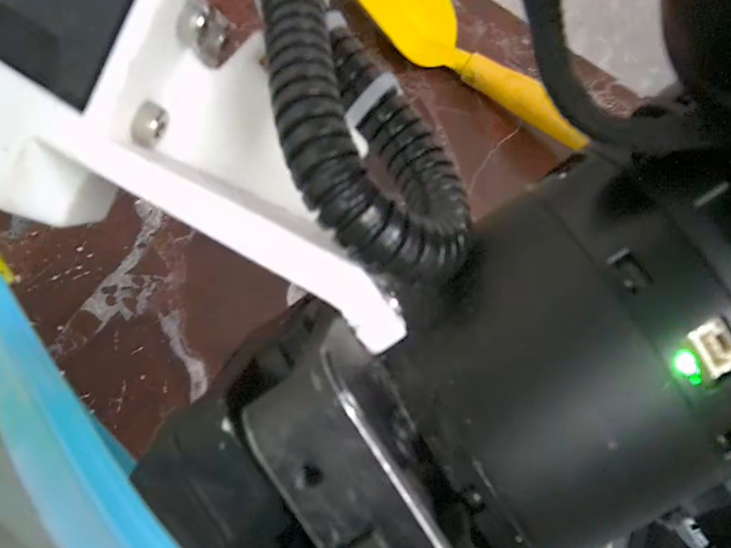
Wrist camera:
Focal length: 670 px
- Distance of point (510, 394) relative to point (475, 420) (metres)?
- 0.006 meters.
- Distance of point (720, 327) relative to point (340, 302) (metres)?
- 0.053 meters.
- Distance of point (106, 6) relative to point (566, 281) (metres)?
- 0.081 meters.
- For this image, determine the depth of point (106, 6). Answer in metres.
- 0.103 meters.
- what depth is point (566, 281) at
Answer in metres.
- 0.104 meters.
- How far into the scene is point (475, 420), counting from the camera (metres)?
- 0.102 meters.
